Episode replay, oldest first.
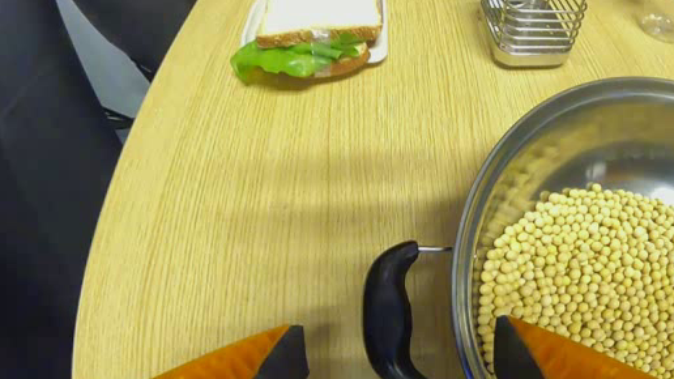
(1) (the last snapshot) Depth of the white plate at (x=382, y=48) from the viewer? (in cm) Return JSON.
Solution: {"estimate_cm": 35.9}
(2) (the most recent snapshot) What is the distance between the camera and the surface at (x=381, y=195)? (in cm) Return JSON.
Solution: {"estimate_cm": 29.1}
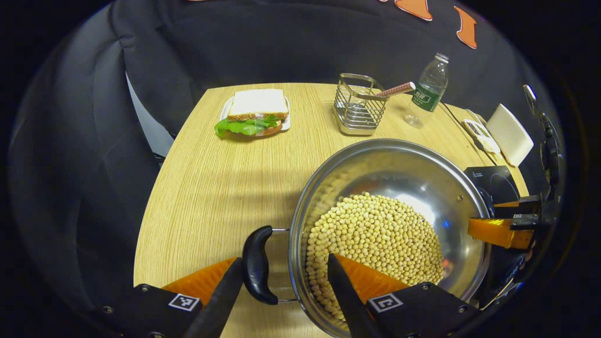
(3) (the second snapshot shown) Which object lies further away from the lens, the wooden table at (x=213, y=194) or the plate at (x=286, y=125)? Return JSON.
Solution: {"estimate": "plate"}
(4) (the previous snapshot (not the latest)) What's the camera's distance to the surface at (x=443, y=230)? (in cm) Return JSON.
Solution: {"estimate_cm": 27.0}
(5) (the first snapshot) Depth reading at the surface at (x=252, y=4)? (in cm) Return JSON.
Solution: {"estimate_cm": 43.7}
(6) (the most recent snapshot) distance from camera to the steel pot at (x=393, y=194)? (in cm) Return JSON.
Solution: {"estimate_cm": 24.8}
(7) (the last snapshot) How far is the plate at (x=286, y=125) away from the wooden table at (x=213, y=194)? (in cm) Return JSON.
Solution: {"estimate_cm": 19.6}
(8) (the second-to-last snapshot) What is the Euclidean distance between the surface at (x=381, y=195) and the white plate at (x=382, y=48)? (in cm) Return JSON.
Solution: {"estimate_cm": 16.5}
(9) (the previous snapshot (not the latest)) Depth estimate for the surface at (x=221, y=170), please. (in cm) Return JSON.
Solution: {"estimate_cm": 32.1}
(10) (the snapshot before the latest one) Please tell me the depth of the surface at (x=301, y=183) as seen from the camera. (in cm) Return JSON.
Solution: {"estimate_cm": 30.6}
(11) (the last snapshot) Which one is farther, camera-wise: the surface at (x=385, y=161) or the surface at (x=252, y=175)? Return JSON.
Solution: {"estimate": "surface at (x=252, y=175)"}
